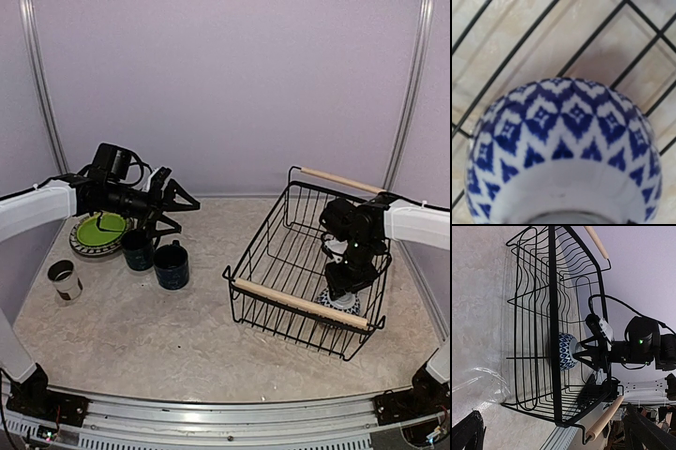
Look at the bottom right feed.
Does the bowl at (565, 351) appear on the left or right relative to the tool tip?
right

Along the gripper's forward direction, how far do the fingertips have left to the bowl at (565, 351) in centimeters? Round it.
32

